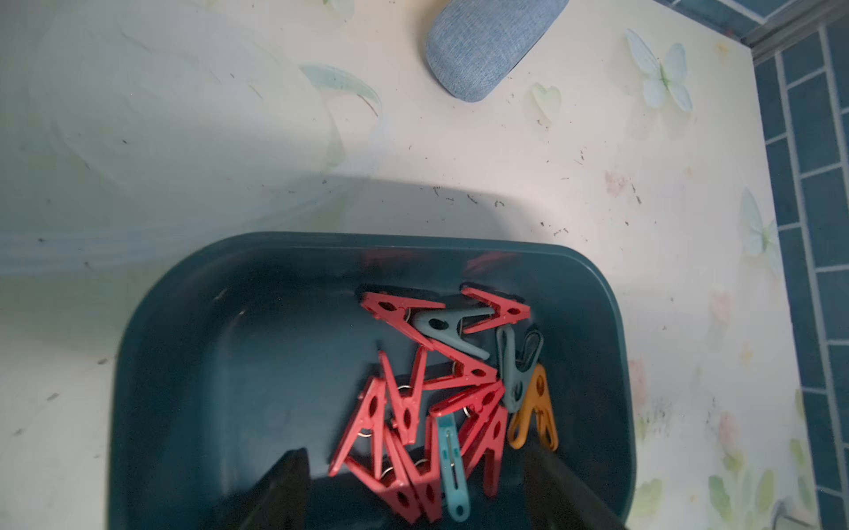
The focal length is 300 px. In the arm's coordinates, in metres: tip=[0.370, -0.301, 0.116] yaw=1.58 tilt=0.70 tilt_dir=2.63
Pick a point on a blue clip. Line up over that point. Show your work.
Blue clip: pixel (452, 473)
Going straight down, the gripper lands at: (355, 388)
Gap right in the picture: about 0.059 m
Gap up in the picture: about -0.050 m
Picture right, in the arm's axes = (cos(yaw), sin(yaw)) = (cos(1.58), sin(1.58)) = (-0.009, 1.000)
Picture up, in the arm's axes = (-sin(yaw), cos(yaw)) = (-1.000, -0.009)
Move = gap right * picture right + gap up * picture up = 0.059 * (-0.009, 1.000) + (-0.050) * (-1.000, -0.009) = (0.049, 0.059) m
Target = tip + move = (0.370, -0.301) + (0.049, 0.059) = (0.419, -0.242) m
Distance to move = sqrt(0.049^2 + 0.059^2) = 0.077 m
Lined up already (within 0.02 m)? 0.077 >= 0.02, so no
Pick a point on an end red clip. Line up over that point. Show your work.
End red clip: pixel (387, 308)
Going straight down, the gripper lands at: (355, 388)
Gap right in the picture: about 0.019 m
Gap up in the picture: about 0.047 m
Picture right, in the arm's axes = (cos(yaw), sin(yaw)) = (cos(1.58), sin(1.58)) = (-0.009, 1.000)
Picture up, in the arm's axes = (-sin(yaw), cos(yaw)) = (-1.000, -0.009)
Move = gap right * picture right + gap up * picture up = 0.019 * (-0.009, 1.000) + 0.047 * (-1.000, -0.009) = (-0.047, 0.019) m
Target = tip + move = (0.370, -0.301) + (-0.047, 0.019) = (0.323, -0.282) m
Distance to move = sqrt((-0.047)^2 + 0.019^2) = 0.051 m
Lined up already (within 0.02 m)? 0.051 >= 0.02, so no
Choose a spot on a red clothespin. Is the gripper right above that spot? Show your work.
Red clothespin: pixel (511, 312)
Going straight down, the gripper lands at: (355, 388)
Gap right in the picture: about 0.114 m
Gap up in the picture: about 0.045 m
Picture right, in the arm's axes = (cos(yaw), sin(yaw)) = (cos(1.58), sin(1.58)) = (-0.009, 1.000)
Picture up, in the arm's axes = (-sin(yaw), cos(yaw)) = (-1.000, -0.009)
Move = gap right * picture right + gap up * picture up = 0.114 * (-0.009, 1.000) + 0.045 * (-1.000, -0.009) = (-0.046, 0.114) m
Target = tip + move = (0.370, -0.301) + (-0.046, 0.114) = (0.324, -0.187) m
Distance to move = sqrt((-0.046)^2 + 0.114^2) = 0.123 m
Lined up (within 0.02 m)? 0.123 >= 0.02, so no
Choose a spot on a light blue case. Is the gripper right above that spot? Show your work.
Light blue case: pixel (482, 35)
Going straight down, the gripper lands at: (355, 388)
Gap right in the picture: about 0.074 m
Gap up in the picture: about 0.220 m
Picture right, in the arm's axes = (cos(yaw), sin(yaw)) = (cos(1.58), sin(1.58)) = (-0.009, 1.000)
Picture up, in the arm's axes = (-sin(yaw), cos(yaw)) = (-1.000, -0.009)
Move = gap right * picture right + gap up * picture up = 0.074 * (-0.009, 1.000) + 0.220 * (-1.000, -0.009) = (-0.221, 0.072) m
Target = tip + move = (0.370, -0.301) + (-0.221, 0.072) = (0.149, -0.229) m
Distance to move = sqrt((-0.221)^2 + 0.072^2) = 0.232 m
Lined up (within 0.02 m)? 0.232 >= 0.02, so no
